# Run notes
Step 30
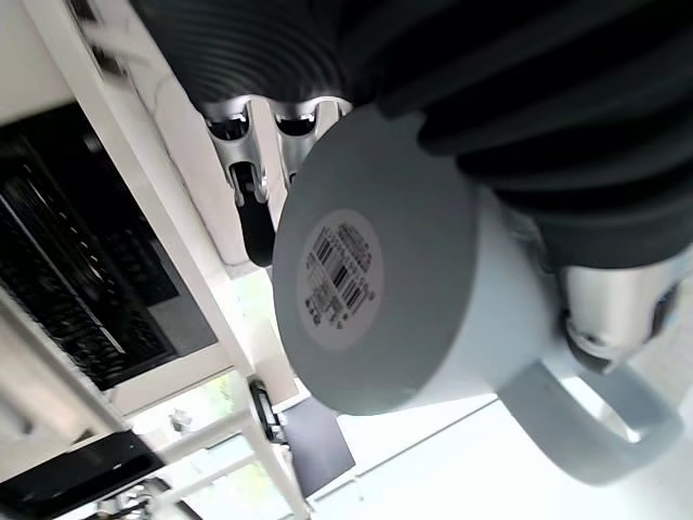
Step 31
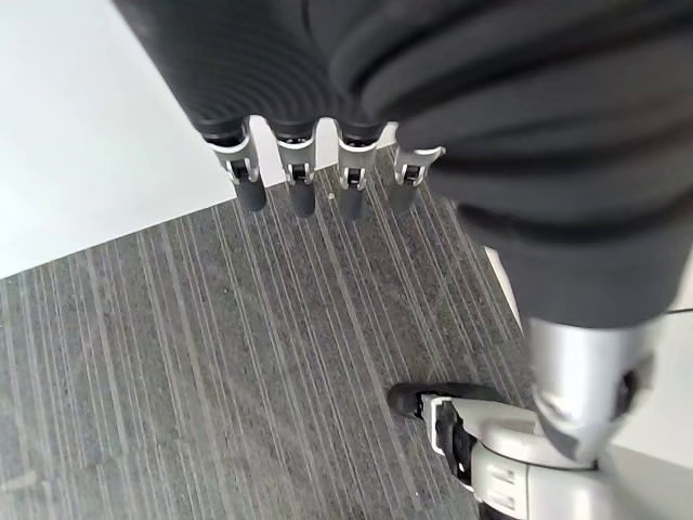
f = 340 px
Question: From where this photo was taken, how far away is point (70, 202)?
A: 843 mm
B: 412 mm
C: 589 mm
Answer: C: 589 mm

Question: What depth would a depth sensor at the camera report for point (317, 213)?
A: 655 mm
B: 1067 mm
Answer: A: 655 mm

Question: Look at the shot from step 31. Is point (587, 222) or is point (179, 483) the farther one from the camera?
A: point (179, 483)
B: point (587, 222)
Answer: A: point (179, 483)

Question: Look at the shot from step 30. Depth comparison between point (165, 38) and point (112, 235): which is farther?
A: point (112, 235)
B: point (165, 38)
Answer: A: point (112, 235)

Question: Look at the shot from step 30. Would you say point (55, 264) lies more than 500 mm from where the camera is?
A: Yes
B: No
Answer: A: Yes

